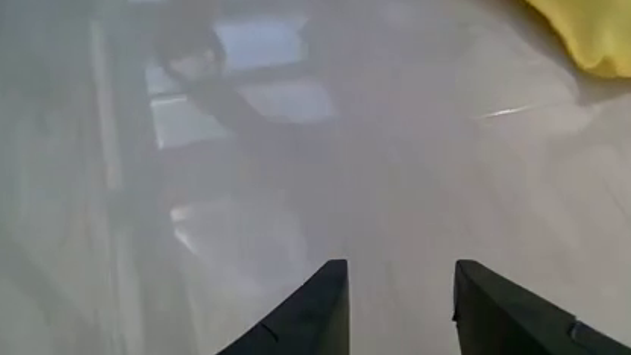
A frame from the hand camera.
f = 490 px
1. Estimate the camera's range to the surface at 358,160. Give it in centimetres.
17.2 centimetres
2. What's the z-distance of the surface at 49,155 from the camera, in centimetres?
16.5 centimetres
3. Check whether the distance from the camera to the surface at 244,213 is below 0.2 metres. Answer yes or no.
Yes
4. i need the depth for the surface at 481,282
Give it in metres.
0.087 metres
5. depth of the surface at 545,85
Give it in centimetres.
20.3 centimetres
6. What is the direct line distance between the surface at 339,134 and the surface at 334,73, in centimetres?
3.2 centimetres
